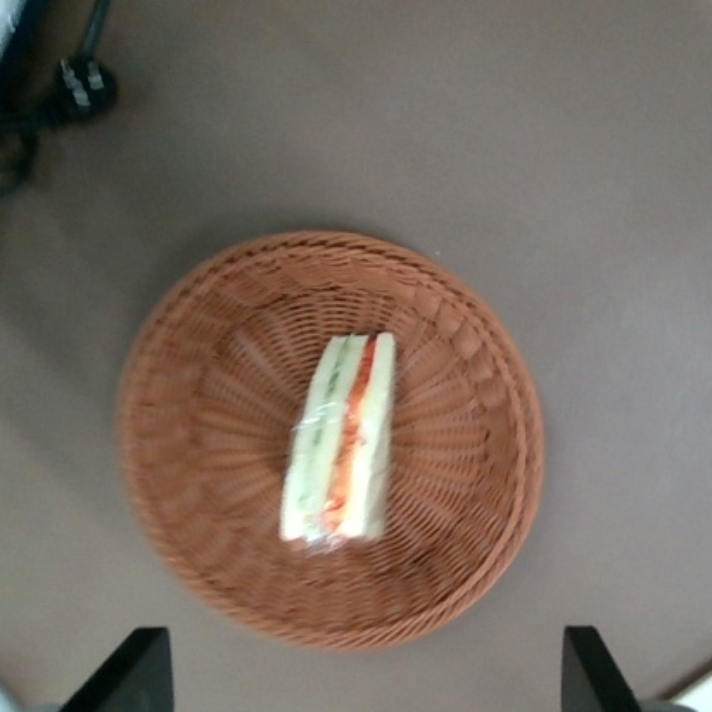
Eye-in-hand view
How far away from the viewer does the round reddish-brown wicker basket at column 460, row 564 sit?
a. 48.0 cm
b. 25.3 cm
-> a
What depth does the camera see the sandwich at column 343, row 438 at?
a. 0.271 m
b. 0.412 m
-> b
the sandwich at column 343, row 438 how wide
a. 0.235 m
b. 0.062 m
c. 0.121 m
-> b
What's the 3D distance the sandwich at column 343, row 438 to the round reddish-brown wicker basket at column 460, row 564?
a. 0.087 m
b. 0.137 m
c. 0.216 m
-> b
